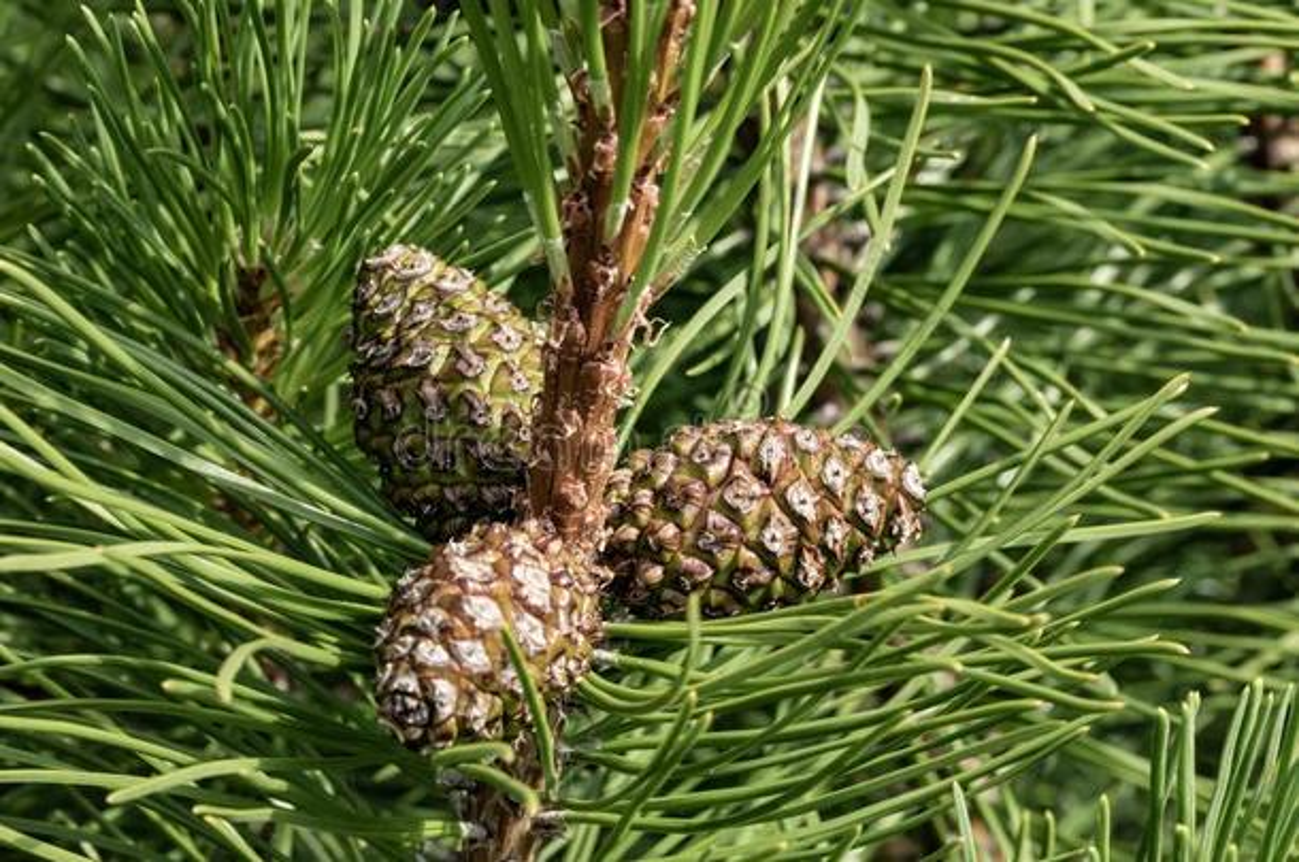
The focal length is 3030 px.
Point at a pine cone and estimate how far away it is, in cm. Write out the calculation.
Pixel: (752, 514)
Opposite edges: (607, 539), (923, 488)
Span in the image = sqrt((923 - 607)^2 + (539 - 488)^2) = 320 px
Physical span: about 4.7 cm
Depth = focal length * physical span / span in the image = 3030 * 4.7 / 320 = 44.5 cm
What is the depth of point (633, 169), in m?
0.41
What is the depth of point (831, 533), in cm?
44.7
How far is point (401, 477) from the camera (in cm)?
45.1
